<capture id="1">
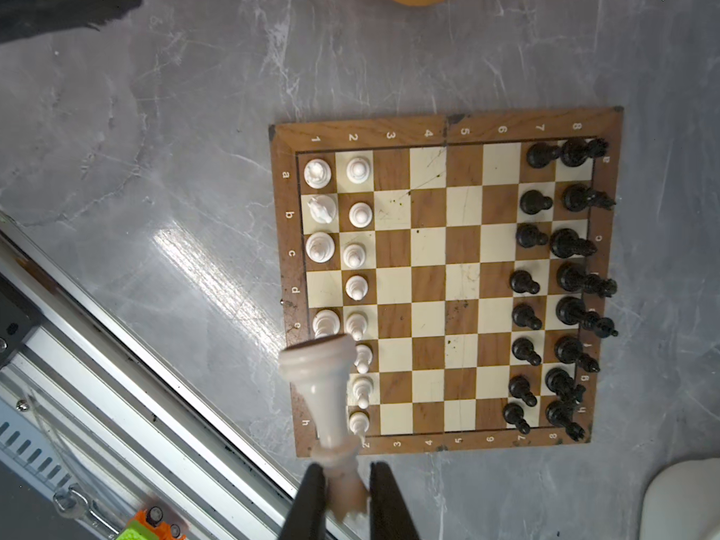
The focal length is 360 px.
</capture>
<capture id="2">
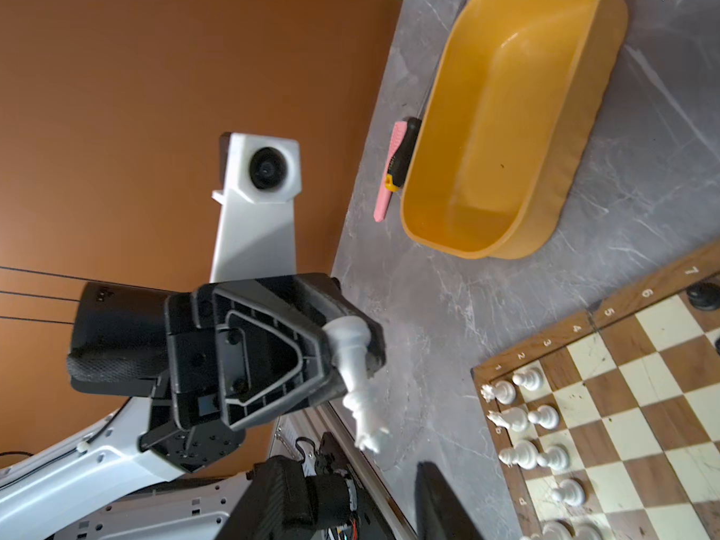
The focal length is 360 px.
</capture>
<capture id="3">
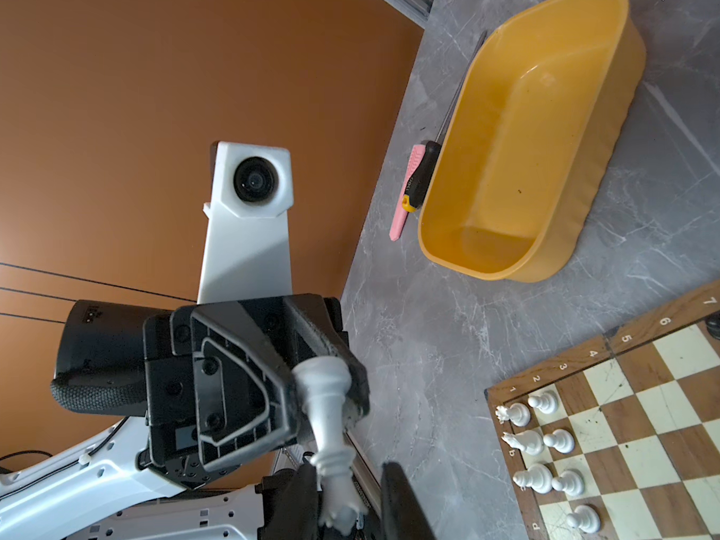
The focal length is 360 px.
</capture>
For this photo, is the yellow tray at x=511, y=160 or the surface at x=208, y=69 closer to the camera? That's the yellow tray at x=511, y=160.
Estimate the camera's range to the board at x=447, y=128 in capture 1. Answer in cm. Its depth is about 24.5cm.
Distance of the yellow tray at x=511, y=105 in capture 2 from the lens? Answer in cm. 38.6cm or so.
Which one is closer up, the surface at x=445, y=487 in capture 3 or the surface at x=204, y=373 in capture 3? The surface at x=204, y=373 in capture 3 is closer.
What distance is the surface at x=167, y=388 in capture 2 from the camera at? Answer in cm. 24.1cm or so.
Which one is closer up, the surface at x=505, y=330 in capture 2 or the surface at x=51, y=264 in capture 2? The surface at x=505, y=330 in capture 2 sits closer.
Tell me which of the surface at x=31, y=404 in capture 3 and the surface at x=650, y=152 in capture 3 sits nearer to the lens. Closer: the surface at x=650, y=152 in capture 3
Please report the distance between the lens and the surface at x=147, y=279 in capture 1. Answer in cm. It's roughly 27.1cm from the lens.
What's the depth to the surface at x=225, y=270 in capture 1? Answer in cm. Roughly 27.2cm.
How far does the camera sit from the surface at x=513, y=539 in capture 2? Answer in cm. It's about 30.7cm away.
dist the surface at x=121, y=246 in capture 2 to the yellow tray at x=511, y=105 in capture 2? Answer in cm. The distance is about 59.7cm.
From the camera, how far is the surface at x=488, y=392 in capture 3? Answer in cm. Its depth is about 35.3cm.
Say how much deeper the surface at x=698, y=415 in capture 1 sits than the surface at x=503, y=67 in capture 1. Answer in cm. About 5.8cm further away.
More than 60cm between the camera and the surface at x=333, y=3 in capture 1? No
